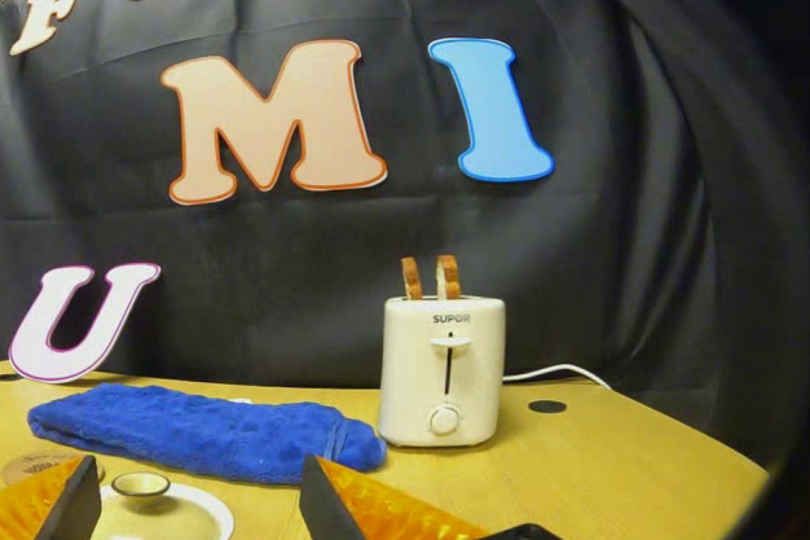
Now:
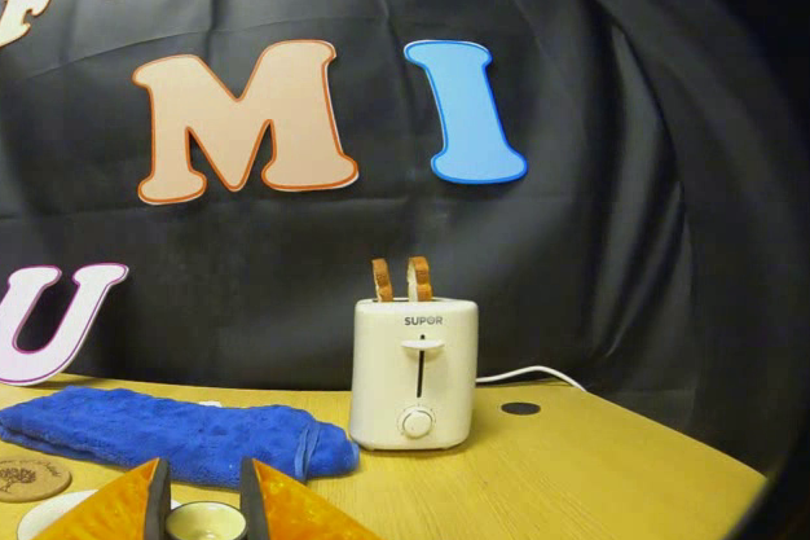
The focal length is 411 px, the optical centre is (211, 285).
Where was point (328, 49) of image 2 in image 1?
[352, 49]
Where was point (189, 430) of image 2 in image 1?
[221, 426]
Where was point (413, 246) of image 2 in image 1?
[442, 244]
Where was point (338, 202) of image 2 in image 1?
[367, 201]
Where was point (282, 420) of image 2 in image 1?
[312, 416]
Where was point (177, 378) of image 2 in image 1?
[209, 376]
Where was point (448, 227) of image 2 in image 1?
[476, 225]
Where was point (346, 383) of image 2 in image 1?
[374, 381]
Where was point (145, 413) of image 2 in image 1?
[177, 410]
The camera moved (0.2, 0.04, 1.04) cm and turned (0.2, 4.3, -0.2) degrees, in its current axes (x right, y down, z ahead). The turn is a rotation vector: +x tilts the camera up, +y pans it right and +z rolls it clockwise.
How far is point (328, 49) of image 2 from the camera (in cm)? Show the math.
Match in image 1: (352, 49)
Lens distortion: too large to triangulate
Estimated depth ≈ 63.7 cm
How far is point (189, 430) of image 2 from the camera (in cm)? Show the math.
Match in image 1: (221, 426)
Lens distortion: too large to triangulate
Estimated depth ≈ 41.0 cm
